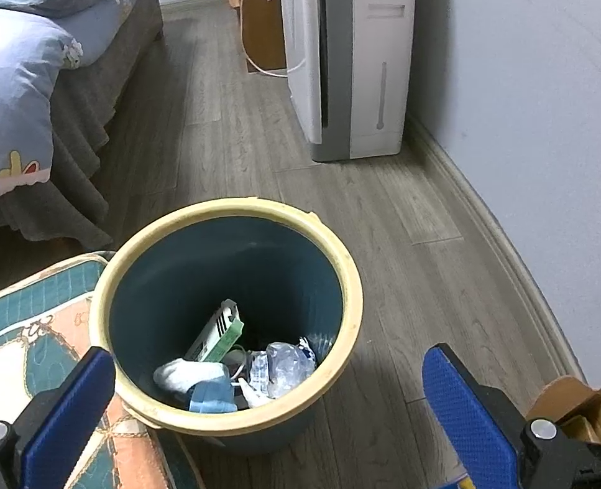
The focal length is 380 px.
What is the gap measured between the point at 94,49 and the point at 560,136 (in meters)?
0.932

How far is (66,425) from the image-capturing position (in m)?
0.071

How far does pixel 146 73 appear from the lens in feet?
4.738

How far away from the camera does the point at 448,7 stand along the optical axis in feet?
2.066

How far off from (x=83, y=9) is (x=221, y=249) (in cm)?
70.8

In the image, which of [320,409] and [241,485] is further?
[320,409]

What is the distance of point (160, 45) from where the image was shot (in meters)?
1.737

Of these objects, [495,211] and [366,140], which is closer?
[495,211]

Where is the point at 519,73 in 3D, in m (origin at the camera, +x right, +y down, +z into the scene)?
(0.360, -0.273, 0.499)

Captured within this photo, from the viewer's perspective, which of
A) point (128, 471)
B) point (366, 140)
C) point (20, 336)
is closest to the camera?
point (128, 471)

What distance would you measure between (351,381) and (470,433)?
50.0 cm

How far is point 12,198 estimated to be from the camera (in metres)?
0.523

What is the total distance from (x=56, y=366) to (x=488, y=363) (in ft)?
2.002

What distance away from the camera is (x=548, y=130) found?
0.472 m

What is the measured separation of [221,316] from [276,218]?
148 mm

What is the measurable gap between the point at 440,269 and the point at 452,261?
3.2cm

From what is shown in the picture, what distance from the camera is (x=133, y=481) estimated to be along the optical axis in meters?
0.244

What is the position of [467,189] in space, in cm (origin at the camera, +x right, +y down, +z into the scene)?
(34.8, -11.3, 73.8)

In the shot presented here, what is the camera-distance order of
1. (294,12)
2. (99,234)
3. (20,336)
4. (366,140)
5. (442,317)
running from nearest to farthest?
(20,336) < (442,317) < (99,234) < (294,12) < (366,140)

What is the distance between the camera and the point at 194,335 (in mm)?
505

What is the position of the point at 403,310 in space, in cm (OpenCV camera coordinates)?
(17.8, 11.2, 63.5)

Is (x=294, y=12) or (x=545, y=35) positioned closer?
(x=545, y=35)

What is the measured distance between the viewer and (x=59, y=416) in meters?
0.069
